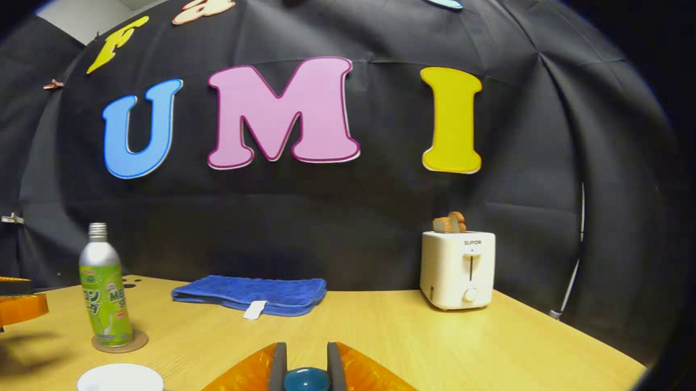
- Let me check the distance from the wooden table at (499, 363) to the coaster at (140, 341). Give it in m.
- 0.519 metres
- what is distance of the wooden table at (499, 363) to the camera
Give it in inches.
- 8.8 inches
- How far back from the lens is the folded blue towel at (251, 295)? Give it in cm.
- 52.1 centimetres
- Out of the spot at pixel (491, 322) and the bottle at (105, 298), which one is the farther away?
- The spot at pixel (491, 322)
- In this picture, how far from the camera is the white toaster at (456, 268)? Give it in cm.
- 44.2 centimetres
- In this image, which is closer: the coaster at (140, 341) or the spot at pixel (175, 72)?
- The coaster at (140, 341)
